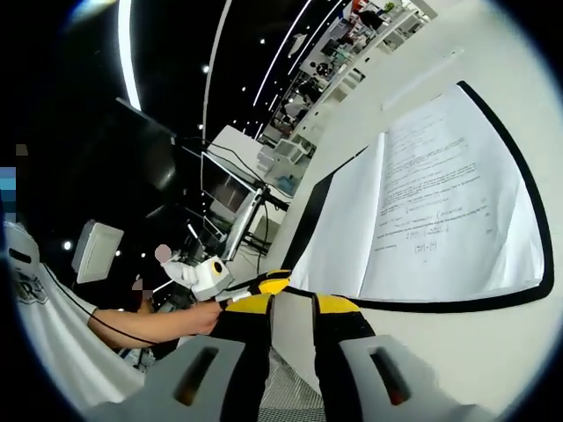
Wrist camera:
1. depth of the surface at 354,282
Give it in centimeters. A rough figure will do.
20
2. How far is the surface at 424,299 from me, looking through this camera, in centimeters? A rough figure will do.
11
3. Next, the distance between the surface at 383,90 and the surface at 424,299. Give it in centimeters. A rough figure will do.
59
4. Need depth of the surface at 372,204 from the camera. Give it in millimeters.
241
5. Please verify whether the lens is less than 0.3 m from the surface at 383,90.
no
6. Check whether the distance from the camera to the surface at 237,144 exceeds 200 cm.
yes
